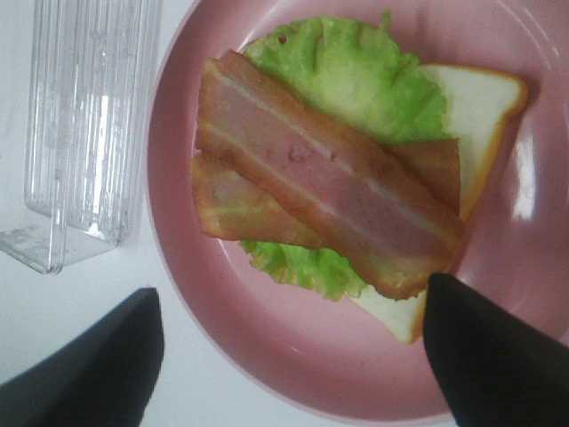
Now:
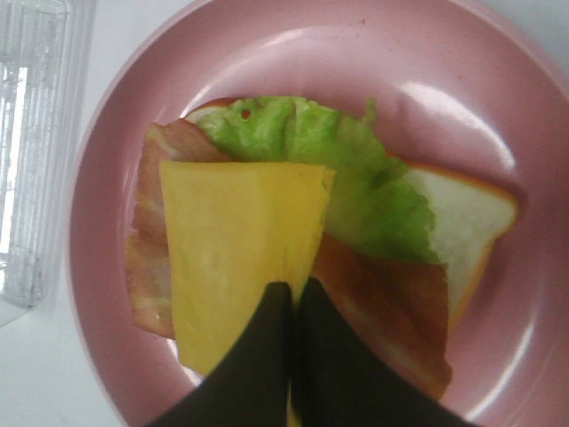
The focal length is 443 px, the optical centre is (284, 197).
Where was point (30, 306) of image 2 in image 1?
[119, 241]
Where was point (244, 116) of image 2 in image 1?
[281, 41]
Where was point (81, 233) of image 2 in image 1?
[156, 163]
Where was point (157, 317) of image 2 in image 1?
[218, 223]
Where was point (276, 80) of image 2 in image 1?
[311, 14]
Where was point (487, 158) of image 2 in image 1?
[497, 51]
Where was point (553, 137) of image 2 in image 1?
[549, 15]
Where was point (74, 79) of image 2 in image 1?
[149, 45]
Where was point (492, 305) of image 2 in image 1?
[511, 188]
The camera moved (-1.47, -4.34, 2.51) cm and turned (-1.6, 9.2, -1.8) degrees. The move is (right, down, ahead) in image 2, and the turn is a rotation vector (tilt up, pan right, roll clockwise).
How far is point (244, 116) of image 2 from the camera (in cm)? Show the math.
Match in image 1: (281, 41)
Lens distortion: small
Corrected for the turn = (281, 41) rotated by (1.6, -9.2, 1.8) degrees = (214, 24)
Shift in y = 24 − 116 = -92 px
Pixels from centre = 24 − 197 = -173 px
Depth = (focal length × move down − pixels from centre × move ahead) ÷ shift = (443 × (-4.34) − (-173) × 2.51) ÷ (-92) = (-1922.62 − (-434.23)) ÷ (-92) = -1488.39 ÷ (-92) = 16.2 cm
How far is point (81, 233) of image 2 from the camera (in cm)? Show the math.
Match in image 1: (156, 163)
Lens distortion: small
Corrected for the turn = (156, 163) rotated by (1.6, -9.2, 1.8) degrees = (75, 143)
Shift in y = 143 − 233 = -90 px
Pixels from centre = 143 − 197 = -54 px
Depth = (focal length × move down − pixels from centre × move ahead) ÷ shift = (443 × (-4.34) − (-54) × 2.51) ÷ (-90) = (-1922.62 − (-135.54)) ÷ (-90) = -1787.08 ÷ (-90) = 19.9 cm
